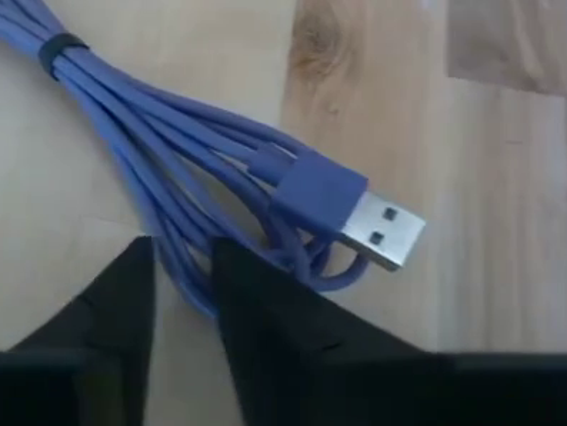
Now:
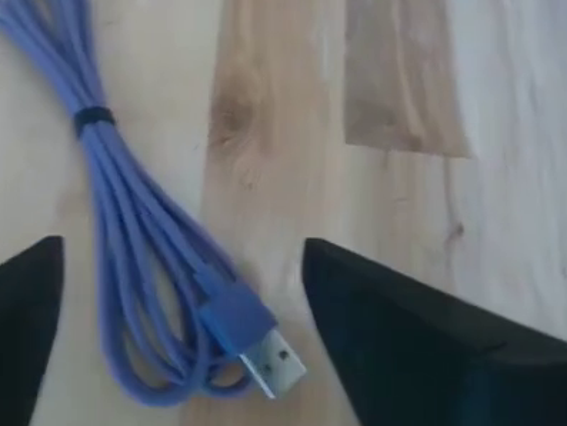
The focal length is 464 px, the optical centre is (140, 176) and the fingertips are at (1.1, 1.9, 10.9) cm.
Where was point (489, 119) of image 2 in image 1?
out of view
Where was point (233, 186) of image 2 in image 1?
[316, 112]
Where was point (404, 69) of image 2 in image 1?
[518, 1]
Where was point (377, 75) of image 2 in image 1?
[486, 6]
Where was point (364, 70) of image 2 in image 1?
[471, 1]
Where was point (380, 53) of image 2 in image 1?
out of view
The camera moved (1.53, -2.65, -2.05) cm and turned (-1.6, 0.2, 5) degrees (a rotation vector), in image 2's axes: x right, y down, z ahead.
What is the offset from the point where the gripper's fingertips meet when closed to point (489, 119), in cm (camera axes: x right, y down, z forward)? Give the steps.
Match in image 1: out of view, so can't triangulate
Depth by eye ≈ 14.0 cm
Right of the camera = (x - centre x) * depth / focal length = (489 - 140) * 14.0 / 464 = 10.5 cm
Down from the camera = (y - centre y) * depth / focal length = (119 - 176) * 14.0 / 464 = -1.7 cm
Offset = (right, down, depth) - fingertips = (10.5, -1.7, 14.0) - (1.1, 1.9, 10.9) = (9.4, -3.6, 3.1) cm
Would the fingertips close on that exact spot? no
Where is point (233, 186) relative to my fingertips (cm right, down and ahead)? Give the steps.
Match in image 1: (316, 112)
Lens distortion: small
Corrected for the turn = (316, 112) rotated by (1.6, -0.2, -5) degrees = (308, 84)
Disparity in y = 84 - 186 = -102 px
Pixels from centre = 84 - 176 = -92 px
Depth = (focal length * move down - pixels from centre * move ahead) / disparity = (464 * (-2.65) - (-92) * (-2.05)) / (-102) = (-1229.6 - 188.6) / (-102) = -1418.2 / (-102) = 13.9 cm
Right of the camera = (x - centre x) * depth / focal length = (233 - 140) * 13.9 / 464 = 2.8 cm
Down from the camera = (y - centre y) * depth / focal length = (186 - 176) * 13.9 / 464 = 0.3 cm
Offset = (right, down, depth) - fingertips = (2.8, 0.3, 13.9) - (1.1, 1.9, 10.9) = (1.7, -1.6, 3.0) cm
Would the fingertips close on that exact spot? no
